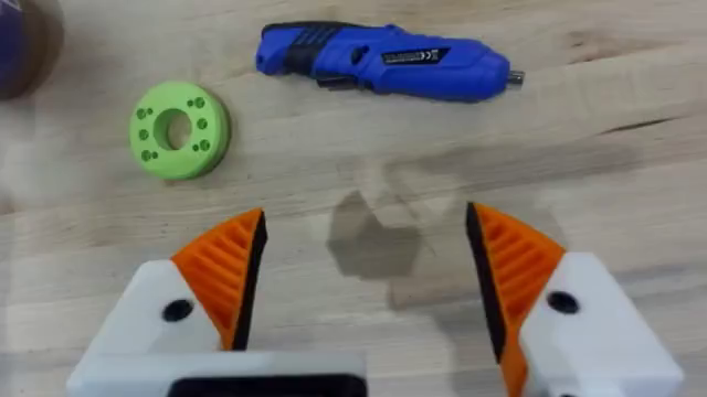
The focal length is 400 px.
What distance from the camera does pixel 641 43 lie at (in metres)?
0.322

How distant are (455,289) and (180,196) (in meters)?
0.262

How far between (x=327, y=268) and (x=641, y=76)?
0.300m

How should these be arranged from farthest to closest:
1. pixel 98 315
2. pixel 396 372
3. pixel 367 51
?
pixel 98 315
pixel 396 372
pixel 367 51

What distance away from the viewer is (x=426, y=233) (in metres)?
0.343

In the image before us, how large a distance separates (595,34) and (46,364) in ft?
1.912

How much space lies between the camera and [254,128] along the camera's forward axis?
1.208 ft

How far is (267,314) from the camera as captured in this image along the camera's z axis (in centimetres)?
36.2

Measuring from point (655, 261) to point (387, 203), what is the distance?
216 mm

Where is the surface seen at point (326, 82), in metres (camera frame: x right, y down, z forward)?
(-0.027, -0.093, 0.338)

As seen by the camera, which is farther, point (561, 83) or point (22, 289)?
point (22, 289)

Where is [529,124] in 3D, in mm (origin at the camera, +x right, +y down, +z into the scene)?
(141, -57, 333)

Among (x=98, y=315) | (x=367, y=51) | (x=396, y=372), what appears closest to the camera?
(x=367, y=51)

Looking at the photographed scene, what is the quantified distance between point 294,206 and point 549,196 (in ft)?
0.707

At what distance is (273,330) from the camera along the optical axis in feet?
1.185

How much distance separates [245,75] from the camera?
37.0cm

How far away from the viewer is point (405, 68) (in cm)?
30.6

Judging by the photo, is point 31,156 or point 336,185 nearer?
point 336,185

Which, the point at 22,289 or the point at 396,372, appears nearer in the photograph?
the point at 396,372

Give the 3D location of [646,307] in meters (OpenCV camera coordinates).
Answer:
(0.226, 0.090, 0.317)

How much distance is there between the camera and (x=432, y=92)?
313 mm

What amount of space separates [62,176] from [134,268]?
0.118 m

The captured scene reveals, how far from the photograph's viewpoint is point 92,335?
0.388 m
